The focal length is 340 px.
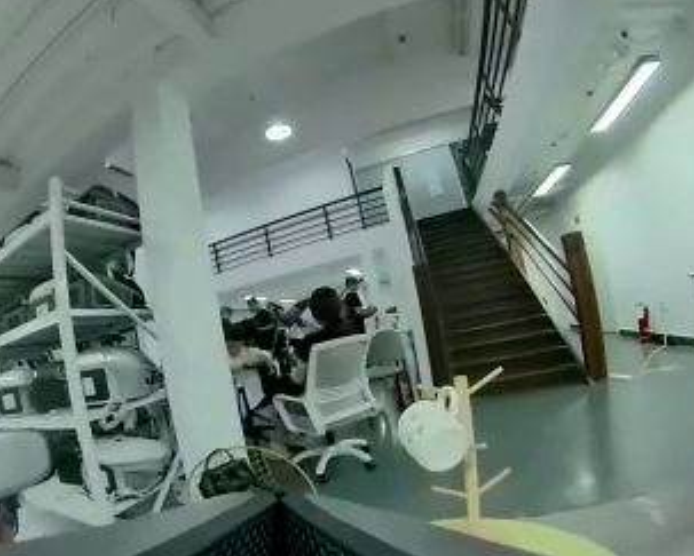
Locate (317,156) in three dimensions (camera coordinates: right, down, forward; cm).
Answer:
(-61.6, -272.8, 764.4)

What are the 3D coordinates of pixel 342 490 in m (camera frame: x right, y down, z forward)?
(0.007, 1.125, 1.631)

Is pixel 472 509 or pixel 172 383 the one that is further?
pixel 172 383

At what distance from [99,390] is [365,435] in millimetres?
1924

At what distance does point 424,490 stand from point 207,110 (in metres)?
6.506

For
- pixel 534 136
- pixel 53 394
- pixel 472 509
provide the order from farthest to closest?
pixel 534 136 → pixel 53 394 → pixel 472 509

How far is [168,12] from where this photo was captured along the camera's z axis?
1245mm

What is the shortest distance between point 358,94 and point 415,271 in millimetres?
4907

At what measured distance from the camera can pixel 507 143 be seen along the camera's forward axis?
3732 mm

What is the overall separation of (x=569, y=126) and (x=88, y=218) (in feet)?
14.499

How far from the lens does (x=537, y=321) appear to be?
11.369 feet

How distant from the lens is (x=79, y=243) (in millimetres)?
1413

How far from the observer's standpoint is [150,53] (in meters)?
1.587

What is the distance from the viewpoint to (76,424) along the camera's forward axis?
945 millimetres

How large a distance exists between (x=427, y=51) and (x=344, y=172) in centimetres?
291.5

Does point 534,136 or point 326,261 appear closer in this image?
point 534,136

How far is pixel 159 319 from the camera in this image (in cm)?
142.1

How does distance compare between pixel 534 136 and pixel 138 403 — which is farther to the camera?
pixel 534 136

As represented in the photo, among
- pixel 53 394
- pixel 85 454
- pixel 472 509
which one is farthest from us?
pixel 53 394

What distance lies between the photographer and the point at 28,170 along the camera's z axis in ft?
6.054

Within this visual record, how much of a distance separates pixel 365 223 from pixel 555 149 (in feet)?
12.854

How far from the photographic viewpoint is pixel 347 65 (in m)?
5.760

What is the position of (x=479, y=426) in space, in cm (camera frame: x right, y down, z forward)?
(96.3, 101.4, 226.6)
